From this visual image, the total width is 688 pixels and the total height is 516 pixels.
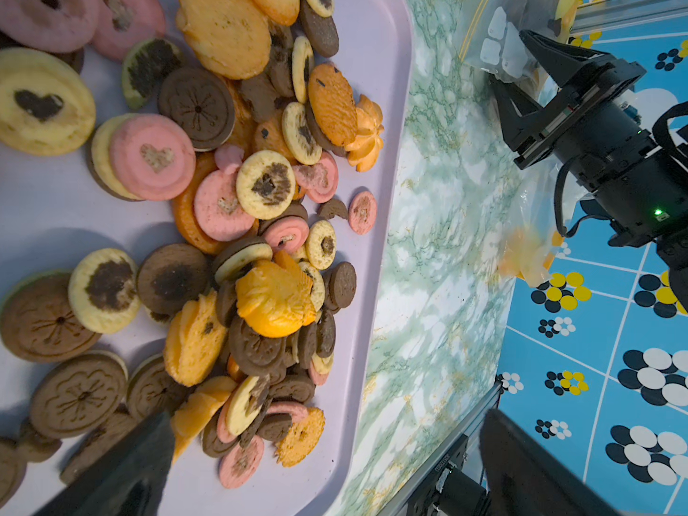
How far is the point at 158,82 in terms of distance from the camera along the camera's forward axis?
123mm

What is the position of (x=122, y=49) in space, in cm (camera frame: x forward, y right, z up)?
(11.2, -8.5, 7.5)

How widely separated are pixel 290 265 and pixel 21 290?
0.368 feet

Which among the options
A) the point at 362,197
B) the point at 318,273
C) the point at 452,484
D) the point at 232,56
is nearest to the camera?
the point at 232,56

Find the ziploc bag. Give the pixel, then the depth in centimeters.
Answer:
(499, 42), 33.4 centimeters

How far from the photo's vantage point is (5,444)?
10.6 cm

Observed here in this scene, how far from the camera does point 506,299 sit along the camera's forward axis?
2.228ft

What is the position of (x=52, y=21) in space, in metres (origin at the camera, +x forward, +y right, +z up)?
(0.091, -0.094, 0.071)

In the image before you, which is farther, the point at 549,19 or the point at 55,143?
the point at 549,19

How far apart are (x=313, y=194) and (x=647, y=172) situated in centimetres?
27.4

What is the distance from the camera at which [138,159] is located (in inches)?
4.51

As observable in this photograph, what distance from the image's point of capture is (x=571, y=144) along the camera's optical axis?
301mm

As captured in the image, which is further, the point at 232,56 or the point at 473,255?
the point at 473,255

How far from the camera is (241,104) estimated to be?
149 millimetres

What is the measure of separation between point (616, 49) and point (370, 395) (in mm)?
765

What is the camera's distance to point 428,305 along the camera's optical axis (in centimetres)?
39.0

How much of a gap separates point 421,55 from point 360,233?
6.14 inches

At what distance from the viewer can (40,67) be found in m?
0.092
